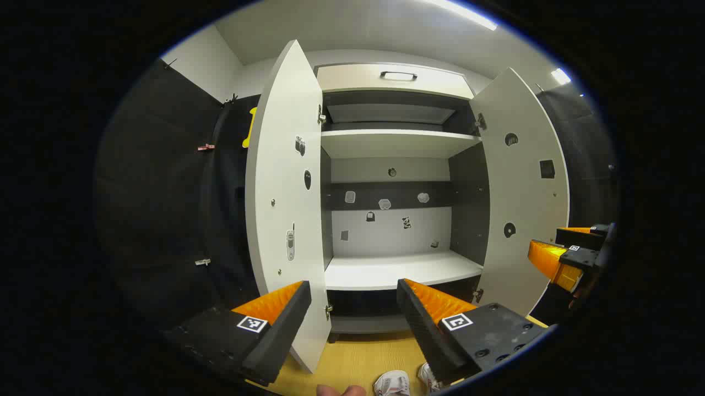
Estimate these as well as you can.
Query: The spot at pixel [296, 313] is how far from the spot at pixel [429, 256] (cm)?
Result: 63.0 cm or so.
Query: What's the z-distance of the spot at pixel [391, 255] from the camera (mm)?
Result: The camera is 657 mm from the spot at pixel [391, 255].
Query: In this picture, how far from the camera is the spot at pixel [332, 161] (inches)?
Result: About 27.1 in from the camera.
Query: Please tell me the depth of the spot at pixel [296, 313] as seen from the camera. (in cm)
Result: Roughly 10.0 cm from the viewpoint.
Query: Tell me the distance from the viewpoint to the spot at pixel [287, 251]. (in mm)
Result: About 233 mm.
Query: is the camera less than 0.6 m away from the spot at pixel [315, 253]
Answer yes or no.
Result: yes
